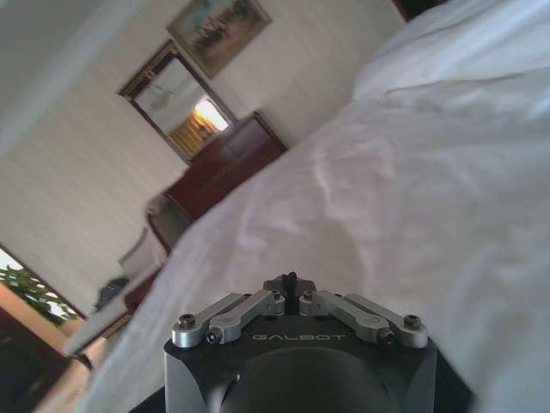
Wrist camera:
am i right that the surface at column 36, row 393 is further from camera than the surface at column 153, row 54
yes

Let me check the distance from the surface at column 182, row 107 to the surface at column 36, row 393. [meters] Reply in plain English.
About 3.81 m, straight-line.

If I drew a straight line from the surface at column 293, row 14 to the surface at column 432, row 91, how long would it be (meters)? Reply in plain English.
Roughly 2.81 m.

